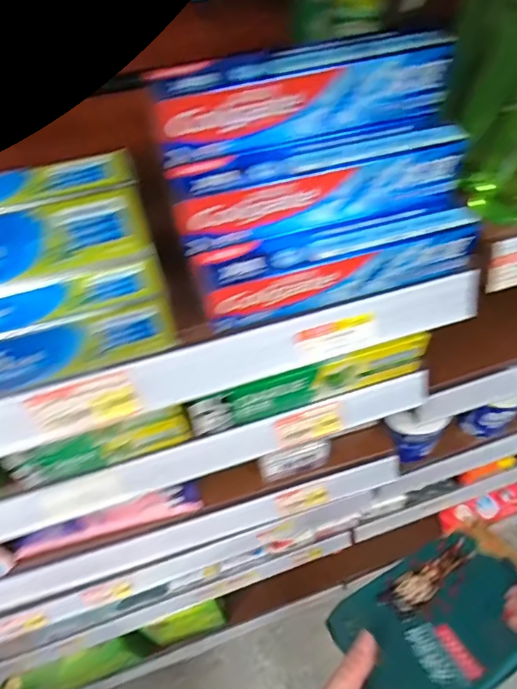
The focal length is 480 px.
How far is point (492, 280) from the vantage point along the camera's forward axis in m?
0.388

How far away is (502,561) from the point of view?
46.2 centimetres

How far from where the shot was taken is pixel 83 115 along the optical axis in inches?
18.23

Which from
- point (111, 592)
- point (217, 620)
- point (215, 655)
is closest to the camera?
point (111, 592)

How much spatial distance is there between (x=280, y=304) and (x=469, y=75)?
0.229 m

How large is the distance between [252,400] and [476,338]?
77.9 cm

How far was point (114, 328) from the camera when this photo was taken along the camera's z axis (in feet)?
1.020

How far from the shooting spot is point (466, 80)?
1.217ft

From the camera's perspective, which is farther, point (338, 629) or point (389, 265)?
point (338, 629)

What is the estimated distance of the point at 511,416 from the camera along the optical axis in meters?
0.805

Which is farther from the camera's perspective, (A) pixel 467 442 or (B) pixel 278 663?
(B) pixel 278 663

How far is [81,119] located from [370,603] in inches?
22.36

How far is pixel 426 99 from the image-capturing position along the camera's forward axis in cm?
33.5

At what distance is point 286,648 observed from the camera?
1391 millimetres

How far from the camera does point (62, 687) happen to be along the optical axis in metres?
1.044

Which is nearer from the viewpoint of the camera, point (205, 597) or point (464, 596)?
point (464, 596)

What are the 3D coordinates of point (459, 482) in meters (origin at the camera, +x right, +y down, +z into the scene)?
(0.452, 0.309, 1.077)

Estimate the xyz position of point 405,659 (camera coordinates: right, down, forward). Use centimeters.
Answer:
(13.0, 27.8, 42.4)

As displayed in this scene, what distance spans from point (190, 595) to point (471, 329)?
836 millimetres

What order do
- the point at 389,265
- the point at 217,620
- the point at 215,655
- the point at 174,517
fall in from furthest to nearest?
the point at 215,655
the point at 217,620
the point at 174,517
the point at 389,265

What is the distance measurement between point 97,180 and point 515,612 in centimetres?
45.0

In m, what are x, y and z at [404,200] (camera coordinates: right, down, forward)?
(0.107, -0.106, 0.353)

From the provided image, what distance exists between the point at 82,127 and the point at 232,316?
0.891 feet
